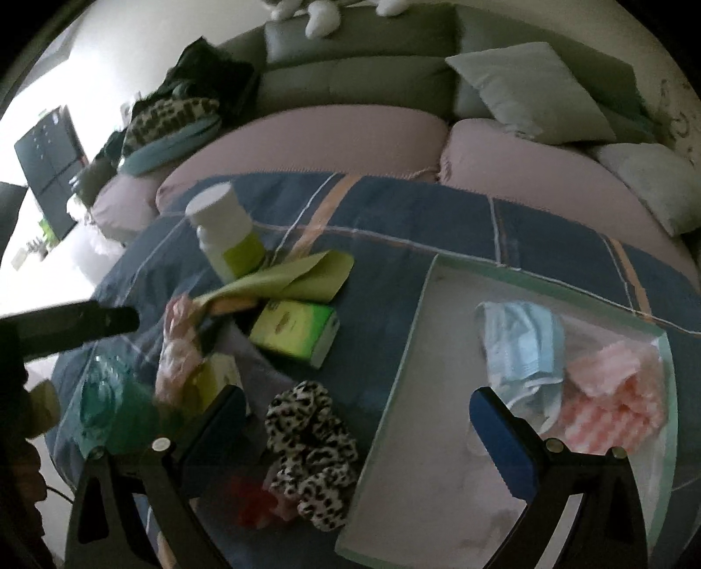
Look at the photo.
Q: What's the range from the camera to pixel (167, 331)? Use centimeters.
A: 17.4
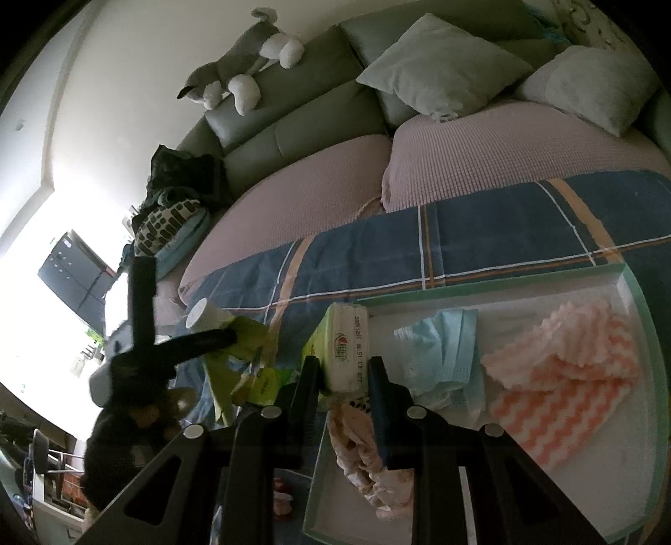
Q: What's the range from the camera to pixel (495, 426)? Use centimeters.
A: 6.6
